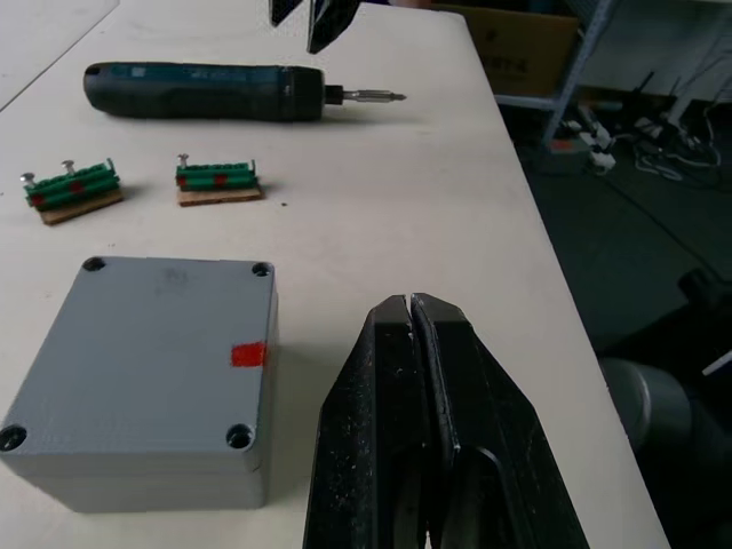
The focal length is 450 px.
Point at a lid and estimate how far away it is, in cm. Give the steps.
Position in the image: (149, 342)
Edge pixels: (34, 365), (262, 372)
Span in the image = √((262 − 34)² + (372 − 365)²) = 228 px
Actual span ≈ 7.0 cm
Depth = focal length × actual span ÷ span in the image = 450 × 7.0 ÷ 228 = 13.8 cm
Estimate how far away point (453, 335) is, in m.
0.07
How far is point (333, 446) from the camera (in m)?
0.06
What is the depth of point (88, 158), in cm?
29.5
